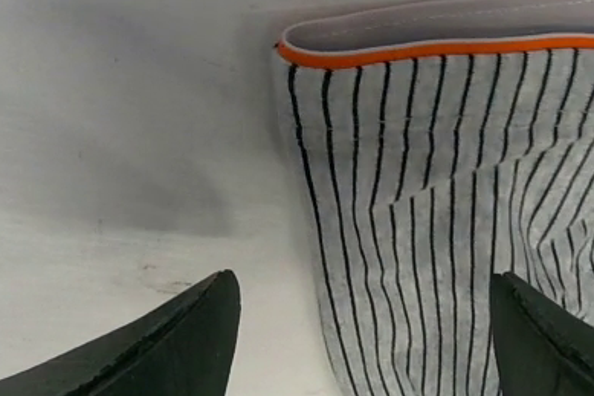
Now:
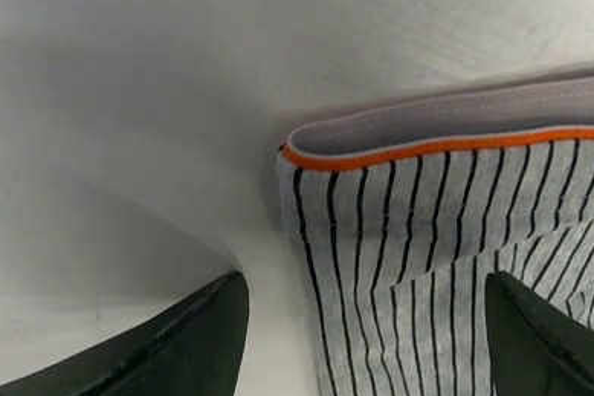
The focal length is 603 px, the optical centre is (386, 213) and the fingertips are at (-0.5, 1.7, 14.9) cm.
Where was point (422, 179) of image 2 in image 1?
[418, 83]
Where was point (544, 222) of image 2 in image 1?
[542, 137]
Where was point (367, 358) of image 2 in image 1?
[366, 279]
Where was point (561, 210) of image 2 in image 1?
[560, 124]
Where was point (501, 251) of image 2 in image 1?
[500, 170]
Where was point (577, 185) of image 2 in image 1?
[577, 98]
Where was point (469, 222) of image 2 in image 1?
[467, 134]
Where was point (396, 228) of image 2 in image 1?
[392, 137]
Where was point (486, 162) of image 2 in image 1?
[483, 68]
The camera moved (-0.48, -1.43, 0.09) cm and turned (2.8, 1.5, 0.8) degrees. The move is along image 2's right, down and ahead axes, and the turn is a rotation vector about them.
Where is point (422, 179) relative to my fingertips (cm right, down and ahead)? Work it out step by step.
Match in image 1: (418, 83)
Lens distortion: small
Corrected for the turn = (418, 83) rotated by (-2.8, -1.5, -0.8) degrees = (400, 113)
Disparity in y = 113 - 179 = -66 px
Pixels from centre = 113 - 213 = -100 px
Depth = (focal length · move down - pixels from centre · move ahead) / disparity = (603 · (-1.43) - (-100) · 0.09) / (-66) = (-862.29 - (-9)) / (-66) = -853.29 / (-66) = 12.9 cm
Right of the camera = (x - centre x) · depth / focal length = (422 - 386) · 12.9 / 603 = 0.8 cm
Down from the camera = (y - centre y) · depth / focal length = (179 - 213) · 12.9 / 603 = -0.7 cm
Offset = (right, down, depth) - fingertips = (0.8, -0.7, 12.9) - (-0.5, 1.7, 14.9) = (1.3, -2.4, -2.0) cm
Is that point where the fingertips would close? no
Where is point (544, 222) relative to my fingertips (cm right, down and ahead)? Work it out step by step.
Match in image 1: (542, 137)
Lens distortion: small
Corrected for the turn = (542, 137) rotated by (-2.8, -1.5, -0.8) degrees = (524, 165)
Disparity in y = 165 - 222 = -57 px
Pixels from centre = 165 - 213 = -48 px
Depth = (focal length · move down - pixels from centre · move ahead) / disparity = (603 · (-1.43) - (-48) · 0.09) / (-57) = (-862.29 - (-4.32)) / (-57) = -857.97 / (-57) = 15.1 cm
Right of the camera = (x - centre x) · depth / focal length = (544 - 386) · 15.1 / 603 = 4.0 cm
Down from the camera = (y - centre y) · depth / focal length = (222 - 213) · 15.1 / 603 = 0.2 cm
Offset = (right, down, depth) - fingertips = (4.0, 0.2, 15.1) - (-0.5, 1.7, 14.9) = (4.5, -1.5, 0.2) cm
Is that point where the fingertips would close? maybe
